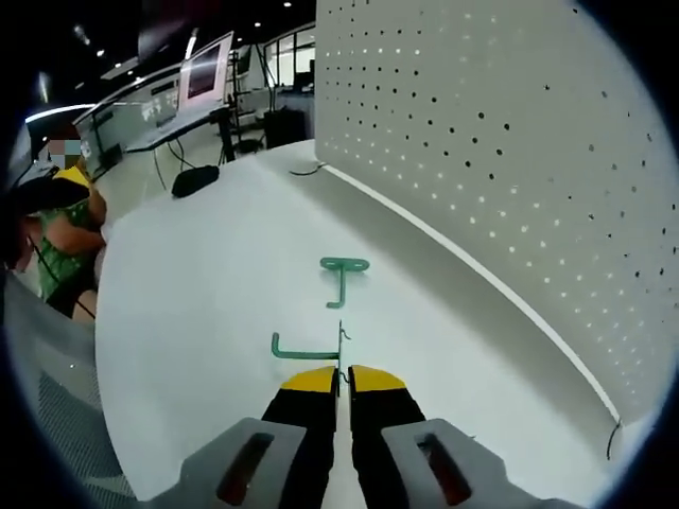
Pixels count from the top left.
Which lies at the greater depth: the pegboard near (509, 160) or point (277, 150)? point (277, 150)
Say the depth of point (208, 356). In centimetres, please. 15 centimetres
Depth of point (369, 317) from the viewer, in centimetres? 18 centimetres
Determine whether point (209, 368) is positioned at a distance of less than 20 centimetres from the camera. yep
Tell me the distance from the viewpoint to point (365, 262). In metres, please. 0.20 metres
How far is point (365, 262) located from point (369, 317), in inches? 2 inches
